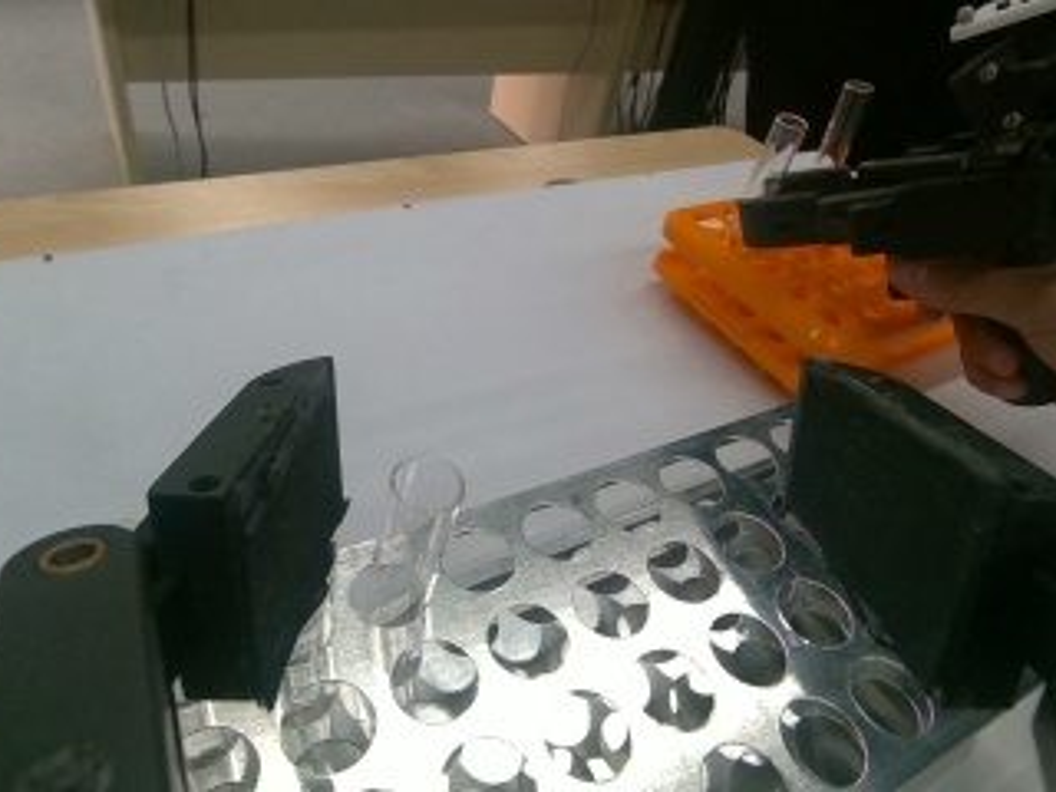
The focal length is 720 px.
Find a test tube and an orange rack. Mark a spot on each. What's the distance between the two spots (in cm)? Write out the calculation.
Test tube: at (790, 123), depth ≈ 32.9 cm
Orange rack: at (796, 301), depth ≈ 33.7 cm
Offset across the image ≈ 8.2 cm
Depth offset = 33.7 - 32.9 = 0.8 cm
Total distance = sqrt(offset across the image^2 + depth offset^2) = sqrt(8.2^2 + 0.8^2) = 8.2 cm
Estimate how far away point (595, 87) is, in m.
1.771
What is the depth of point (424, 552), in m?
0.155
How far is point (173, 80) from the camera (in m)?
1.379
